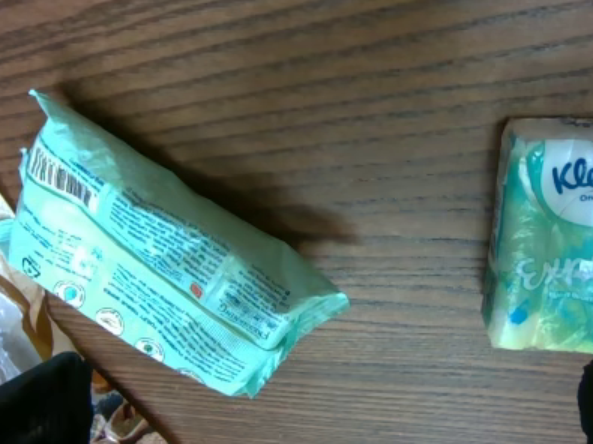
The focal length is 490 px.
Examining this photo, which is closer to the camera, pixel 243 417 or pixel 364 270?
pixel 364 270

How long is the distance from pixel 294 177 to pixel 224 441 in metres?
0.157

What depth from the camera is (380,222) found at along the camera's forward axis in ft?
0.584

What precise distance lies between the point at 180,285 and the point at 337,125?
79 mm

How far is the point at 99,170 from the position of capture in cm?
16.7

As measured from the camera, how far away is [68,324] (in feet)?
0.798

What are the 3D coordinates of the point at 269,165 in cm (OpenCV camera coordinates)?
(-0.9, -2.0, 17.8)

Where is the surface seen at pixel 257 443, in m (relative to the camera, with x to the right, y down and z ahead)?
(-0.019, 0.112, 0.254)

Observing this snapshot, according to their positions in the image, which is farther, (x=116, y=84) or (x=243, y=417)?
(x=243, y=417)

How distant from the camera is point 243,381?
0.194 meters

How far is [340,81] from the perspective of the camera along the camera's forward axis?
6.18 inches

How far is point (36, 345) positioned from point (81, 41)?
0.454ft

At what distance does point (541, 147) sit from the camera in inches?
5.01

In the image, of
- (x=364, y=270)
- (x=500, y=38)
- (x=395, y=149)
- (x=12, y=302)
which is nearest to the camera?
(x=500, y=38)

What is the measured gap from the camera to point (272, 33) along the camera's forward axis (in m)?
0.155

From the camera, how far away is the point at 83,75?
178 millimetres

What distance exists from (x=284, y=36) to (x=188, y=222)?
0.226ft

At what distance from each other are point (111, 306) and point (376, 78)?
0.131m

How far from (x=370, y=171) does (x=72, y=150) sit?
9.9 centimetres

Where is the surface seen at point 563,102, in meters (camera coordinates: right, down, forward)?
(0.084, -0.037, 0.143)

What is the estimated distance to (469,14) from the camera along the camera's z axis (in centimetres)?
13.8

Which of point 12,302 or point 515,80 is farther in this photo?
point 12,302

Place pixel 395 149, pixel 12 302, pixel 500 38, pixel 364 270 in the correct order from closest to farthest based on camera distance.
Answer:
pixel 500 38, pixel 395 149, pixel 364 270, pixel 12 302
